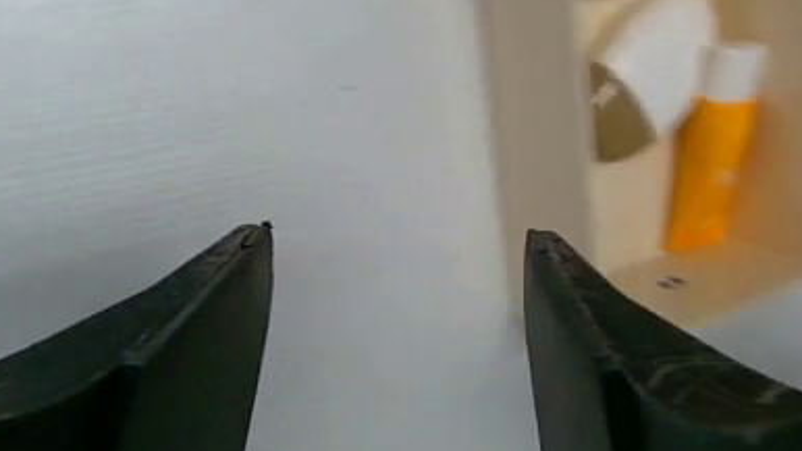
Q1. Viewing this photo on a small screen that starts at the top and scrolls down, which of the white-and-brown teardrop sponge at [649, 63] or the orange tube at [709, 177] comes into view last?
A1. The orange tube

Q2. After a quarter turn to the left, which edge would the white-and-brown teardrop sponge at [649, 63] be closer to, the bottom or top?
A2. Top

